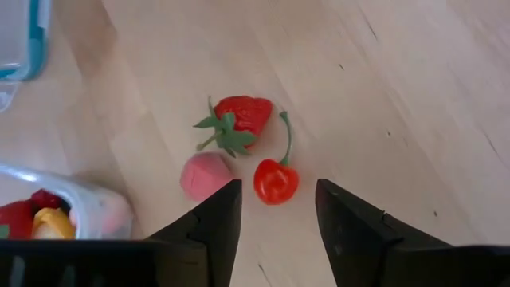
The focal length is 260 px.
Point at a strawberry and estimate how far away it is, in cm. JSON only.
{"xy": [240, 118], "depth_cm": 14.0}
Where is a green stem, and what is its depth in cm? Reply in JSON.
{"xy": [289, 143], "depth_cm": 15.5}
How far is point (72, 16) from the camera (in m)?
0.219
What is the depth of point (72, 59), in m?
0.217
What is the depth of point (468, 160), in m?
0.127
